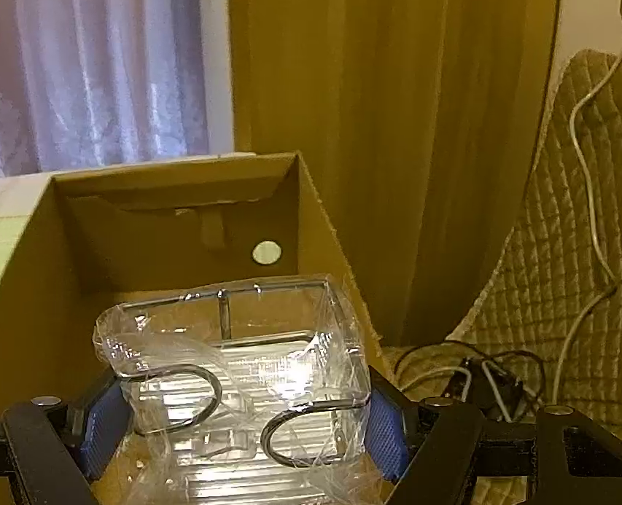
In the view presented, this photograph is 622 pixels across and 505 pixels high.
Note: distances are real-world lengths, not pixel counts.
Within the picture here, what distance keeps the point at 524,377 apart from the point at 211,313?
2.467 ft

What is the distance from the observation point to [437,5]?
68.4cm

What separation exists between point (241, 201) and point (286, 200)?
0.124 ft

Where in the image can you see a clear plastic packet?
(243, 383)

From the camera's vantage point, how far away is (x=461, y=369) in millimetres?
815

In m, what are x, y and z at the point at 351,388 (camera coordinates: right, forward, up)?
(0.009, 0.117, -0.030)

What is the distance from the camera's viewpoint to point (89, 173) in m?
0.415

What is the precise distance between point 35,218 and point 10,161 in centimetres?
132.8

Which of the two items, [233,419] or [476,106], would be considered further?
[476,106]

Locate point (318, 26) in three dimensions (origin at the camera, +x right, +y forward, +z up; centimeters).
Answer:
(1.5, 66.7, 29.2)

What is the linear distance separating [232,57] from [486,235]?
1.772ft

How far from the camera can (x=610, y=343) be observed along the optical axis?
0.595 m

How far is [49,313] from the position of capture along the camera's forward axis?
1.243 ft

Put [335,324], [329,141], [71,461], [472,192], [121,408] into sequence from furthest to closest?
[472,192] > [329,141] > [335,324] > [121,408] > [71,461]

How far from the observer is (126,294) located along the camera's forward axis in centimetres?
48.1

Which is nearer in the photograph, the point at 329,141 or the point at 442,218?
the point at 329,141

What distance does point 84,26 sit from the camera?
1.320 m

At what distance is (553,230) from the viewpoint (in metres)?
0.719
